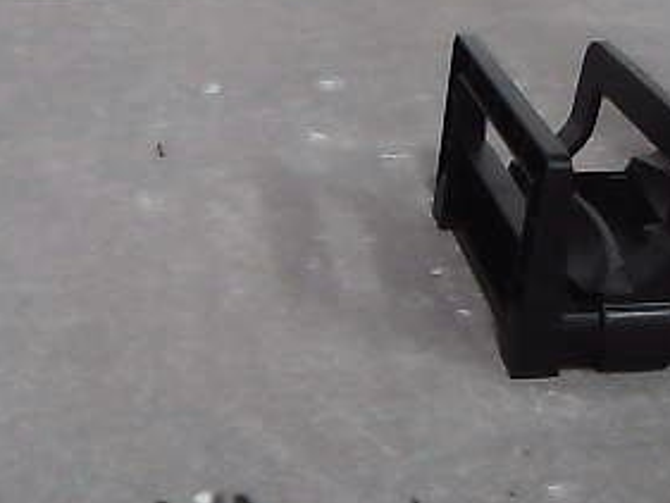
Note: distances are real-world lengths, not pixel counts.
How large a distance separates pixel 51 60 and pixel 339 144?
195 millimetres

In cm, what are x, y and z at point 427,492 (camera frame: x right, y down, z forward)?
(2.7, 7.0, 31.7)

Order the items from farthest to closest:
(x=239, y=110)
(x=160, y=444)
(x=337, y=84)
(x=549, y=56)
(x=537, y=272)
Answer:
(x=549, y=56) → (x=337, y=84) → (x=239, y=110) → (x=537, y=272) → (x=160, y=444)

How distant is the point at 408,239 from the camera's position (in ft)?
1.481

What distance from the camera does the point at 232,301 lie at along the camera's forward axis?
1.320 feet

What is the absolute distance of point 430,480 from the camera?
1.055 feet

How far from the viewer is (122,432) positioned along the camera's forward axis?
0.331 meters

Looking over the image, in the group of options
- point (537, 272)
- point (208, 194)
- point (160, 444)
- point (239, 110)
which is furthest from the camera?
point (239, 110)

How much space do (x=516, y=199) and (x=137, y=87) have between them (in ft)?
0.885

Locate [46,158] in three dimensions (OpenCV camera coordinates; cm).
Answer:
(-13.6, -4.4, 50.4)

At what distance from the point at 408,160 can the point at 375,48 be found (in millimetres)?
154

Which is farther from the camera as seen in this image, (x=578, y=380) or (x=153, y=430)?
(x=578, y=380)

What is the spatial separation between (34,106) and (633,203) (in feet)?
0.998

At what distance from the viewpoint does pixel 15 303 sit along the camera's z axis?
1.284 ft

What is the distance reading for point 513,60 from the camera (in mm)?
645

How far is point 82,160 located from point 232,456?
0.738 feet

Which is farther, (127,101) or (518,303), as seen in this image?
(127,101)

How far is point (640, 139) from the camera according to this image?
0.549 metres

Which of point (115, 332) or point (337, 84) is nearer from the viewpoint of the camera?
point (115, 332)

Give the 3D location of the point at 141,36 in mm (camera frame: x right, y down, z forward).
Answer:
(-118, -131, 661)

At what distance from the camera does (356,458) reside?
1.076 ft

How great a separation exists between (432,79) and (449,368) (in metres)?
0.276

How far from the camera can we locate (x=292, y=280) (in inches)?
16.49
